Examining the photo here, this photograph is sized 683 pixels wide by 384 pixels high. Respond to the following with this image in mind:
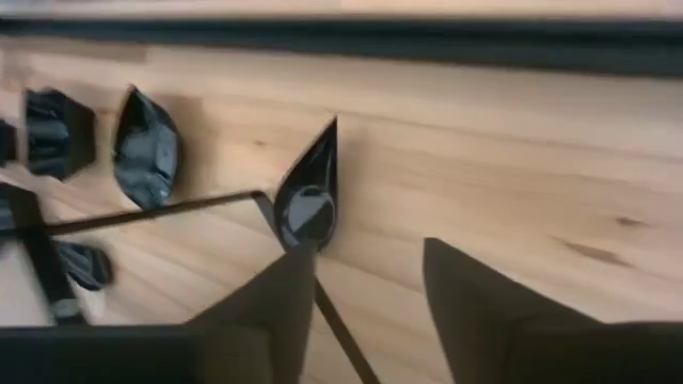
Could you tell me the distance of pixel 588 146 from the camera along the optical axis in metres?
0.170

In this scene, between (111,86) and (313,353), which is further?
(111,86)

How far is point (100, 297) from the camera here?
0.378 metres

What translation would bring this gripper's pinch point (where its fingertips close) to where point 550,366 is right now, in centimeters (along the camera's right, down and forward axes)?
(2.2, 0.8, -5.6)

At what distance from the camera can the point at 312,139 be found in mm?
241

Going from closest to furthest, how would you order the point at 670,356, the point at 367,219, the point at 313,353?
the point at 670,356
the point at 367,219
the point at 313,353

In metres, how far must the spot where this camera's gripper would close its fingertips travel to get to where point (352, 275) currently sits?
0.131

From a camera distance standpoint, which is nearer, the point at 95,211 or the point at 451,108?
the point at 451,108

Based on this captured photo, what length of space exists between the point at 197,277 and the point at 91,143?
18.6cm

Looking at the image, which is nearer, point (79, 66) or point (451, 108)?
point (451, 108)

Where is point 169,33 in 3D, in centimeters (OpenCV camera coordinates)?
(-13.8, -13.2, 28.1)

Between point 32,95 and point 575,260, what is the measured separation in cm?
46.9

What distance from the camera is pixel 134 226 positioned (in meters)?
0.339

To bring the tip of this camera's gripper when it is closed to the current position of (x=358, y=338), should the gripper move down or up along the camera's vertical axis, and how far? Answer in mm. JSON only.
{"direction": "down", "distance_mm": 80}

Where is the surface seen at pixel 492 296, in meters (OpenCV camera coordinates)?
(0.031, 0.020, 0.070)

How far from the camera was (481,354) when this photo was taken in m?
0.072

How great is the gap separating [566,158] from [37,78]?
527mm

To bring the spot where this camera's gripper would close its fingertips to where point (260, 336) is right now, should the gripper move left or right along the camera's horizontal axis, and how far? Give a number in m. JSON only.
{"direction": "left", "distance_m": 0.022}

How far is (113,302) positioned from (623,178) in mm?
447

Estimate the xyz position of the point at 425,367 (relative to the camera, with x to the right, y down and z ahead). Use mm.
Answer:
(54, 108, 215)

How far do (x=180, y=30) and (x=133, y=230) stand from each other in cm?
19.5

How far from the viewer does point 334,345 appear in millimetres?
247

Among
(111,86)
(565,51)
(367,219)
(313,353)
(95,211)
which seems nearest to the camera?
(565,51)

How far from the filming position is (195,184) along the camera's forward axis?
29.5cm

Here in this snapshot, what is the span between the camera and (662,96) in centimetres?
15.5

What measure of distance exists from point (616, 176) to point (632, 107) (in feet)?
0.107

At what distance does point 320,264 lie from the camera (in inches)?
9.69
